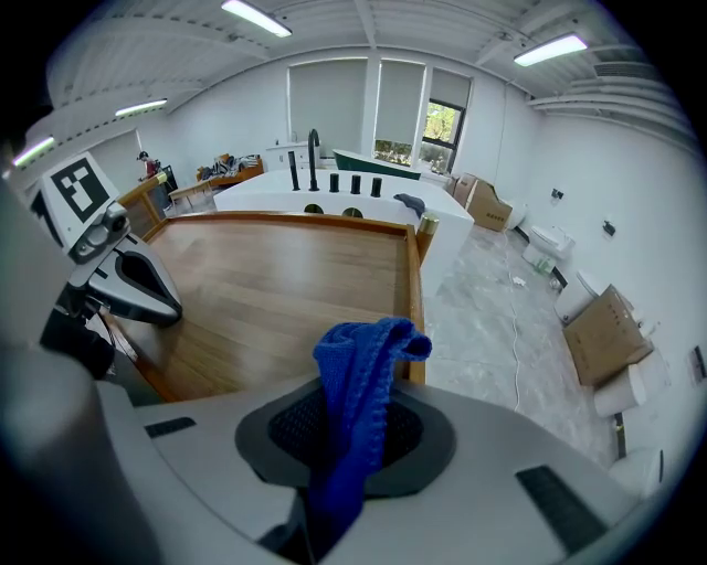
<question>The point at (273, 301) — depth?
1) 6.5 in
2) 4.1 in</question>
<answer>1) 6.5 in</answer>
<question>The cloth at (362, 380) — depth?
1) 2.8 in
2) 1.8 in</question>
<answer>1) 2.8 in</answer>
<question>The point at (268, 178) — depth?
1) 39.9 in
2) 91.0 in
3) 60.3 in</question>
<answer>1) 39.9 in</answer>
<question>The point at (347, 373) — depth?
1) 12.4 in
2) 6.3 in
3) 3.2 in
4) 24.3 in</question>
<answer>3) 3.2 in</answer>
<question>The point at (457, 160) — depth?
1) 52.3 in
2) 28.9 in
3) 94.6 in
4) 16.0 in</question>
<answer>3) 94.6 in</answer>
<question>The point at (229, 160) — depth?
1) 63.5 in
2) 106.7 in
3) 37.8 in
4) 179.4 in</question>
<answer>2) 106.7 in</answer>
